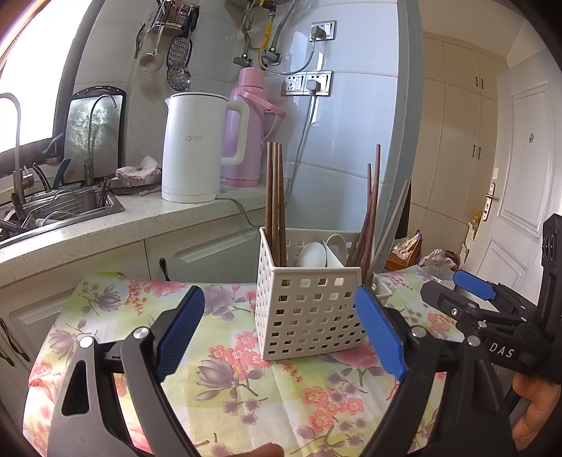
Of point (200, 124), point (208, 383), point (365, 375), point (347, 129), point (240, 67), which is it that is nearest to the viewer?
point (208, 383)

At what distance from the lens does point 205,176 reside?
0.46 metres

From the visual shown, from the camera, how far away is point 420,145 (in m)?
1.73

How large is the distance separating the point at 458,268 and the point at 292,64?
2221 mm

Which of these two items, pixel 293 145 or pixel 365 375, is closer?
pixel 365 375

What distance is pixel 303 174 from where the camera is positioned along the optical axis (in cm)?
64.8

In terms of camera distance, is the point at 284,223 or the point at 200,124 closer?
the point at 284,223

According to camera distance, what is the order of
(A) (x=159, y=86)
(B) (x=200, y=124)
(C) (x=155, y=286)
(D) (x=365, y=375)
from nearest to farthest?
(D) (x=365, y=375), (C) (x=155, y=286), (B) (x=200, y=124), (A) (x=159, y=86)

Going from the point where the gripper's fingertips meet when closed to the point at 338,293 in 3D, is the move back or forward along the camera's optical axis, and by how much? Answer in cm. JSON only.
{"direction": "forward", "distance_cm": 6.9}

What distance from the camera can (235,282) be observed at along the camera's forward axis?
67.1 centimetres

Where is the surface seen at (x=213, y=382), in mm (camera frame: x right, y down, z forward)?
(-75, 170, 194)

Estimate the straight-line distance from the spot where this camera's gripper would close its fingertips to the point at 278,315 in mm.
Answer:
80

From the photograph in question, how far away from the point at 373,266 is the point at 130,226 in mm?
397

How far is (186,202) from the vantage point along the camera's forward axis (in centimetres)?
44.9

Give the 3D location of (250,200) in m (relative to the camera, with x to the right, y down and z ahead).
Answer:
(-0.077, -0.082, 0.572)

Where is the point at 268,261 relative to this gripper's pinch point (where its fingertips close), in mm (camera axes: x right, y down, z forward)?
(-9, -10, 51)

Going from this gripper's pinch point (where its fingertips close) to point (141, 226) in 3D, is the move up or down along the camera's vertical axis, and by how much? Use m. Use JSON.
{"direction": "up", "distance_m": 0.043}

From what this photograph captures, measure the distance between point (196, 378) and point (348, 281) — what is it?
0.20 m

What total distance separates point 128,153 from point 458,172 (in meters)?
2.53

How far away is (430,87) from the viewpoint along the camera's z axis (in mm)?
1452

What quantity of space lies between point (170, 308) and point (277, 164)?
257 mm

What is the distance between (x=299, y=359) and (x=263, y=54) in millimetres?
816

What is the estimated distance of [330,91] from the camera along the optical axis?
52.3cm

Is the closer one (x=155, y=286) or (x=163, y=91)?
(x=155, y=286)

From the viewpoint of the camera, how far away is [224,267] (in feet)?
2.00

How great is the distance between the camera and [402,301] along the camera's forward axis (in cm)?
37.3

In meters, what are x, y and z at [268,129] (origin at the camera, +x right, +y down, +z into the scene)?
(-0.036, -0.319, 0.628)
